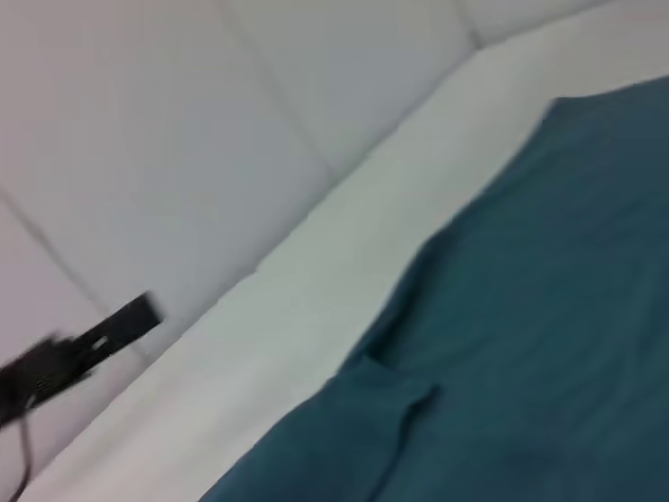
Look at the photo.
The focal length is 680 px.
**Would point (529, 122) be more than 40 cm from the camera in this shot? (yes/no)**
yes

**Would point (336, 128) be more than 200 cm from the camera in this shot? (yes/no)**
no

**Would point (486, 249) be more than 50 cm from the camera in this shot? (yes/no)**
yes

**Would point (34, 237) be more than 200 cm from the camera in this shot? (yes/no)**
no

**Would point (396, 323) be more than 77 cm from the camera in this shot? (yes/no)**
no

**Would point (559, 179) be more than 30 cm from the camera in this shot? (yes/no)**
yes

